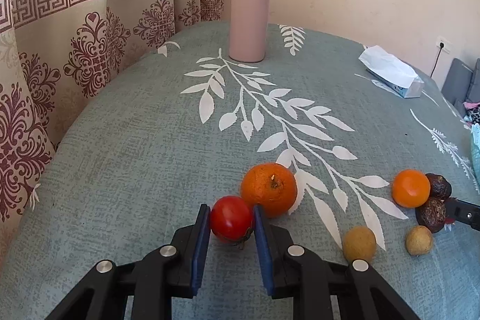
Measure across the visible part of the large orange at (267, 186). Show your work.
Physical size ~ 3.7 cm
Edges: (246, 173), (293, 202)
Size in pixels = sqrt((293 - 246)**2 + (202 - 173)**2) = 55 px
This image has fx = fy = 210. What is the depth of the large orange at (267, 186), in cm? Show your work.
Depth = focal length * physical size / size in pixels = 210 * 3.7 / 55 = 14.1 cm
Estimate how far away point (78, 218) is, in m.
0.116
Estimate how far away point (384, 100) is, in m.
0.291
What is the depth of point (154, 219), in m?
0.133
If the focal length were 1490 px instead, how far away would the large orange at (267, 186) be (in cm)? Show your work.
Depth = focal length * physical size / size in pixels = 1490 * 3.7 / 55 = 100.2 cm
